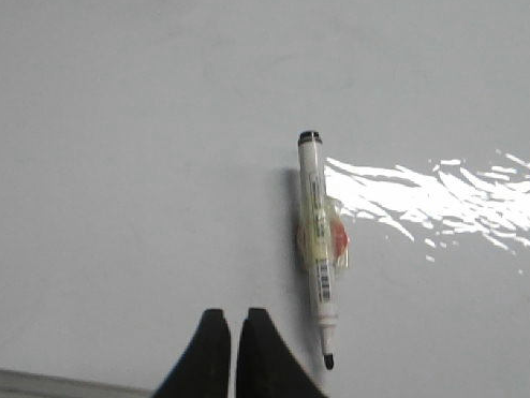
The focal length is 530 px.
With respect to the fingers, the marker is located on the right.
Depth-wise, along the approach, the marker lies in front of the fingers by 17.5 cm.
